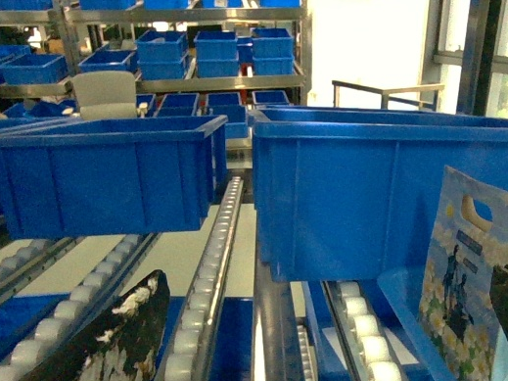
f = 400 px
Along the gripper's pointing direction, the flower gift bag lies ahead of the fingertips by 6 inches.
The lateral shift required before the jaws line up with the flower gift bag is 5 inches to the right.
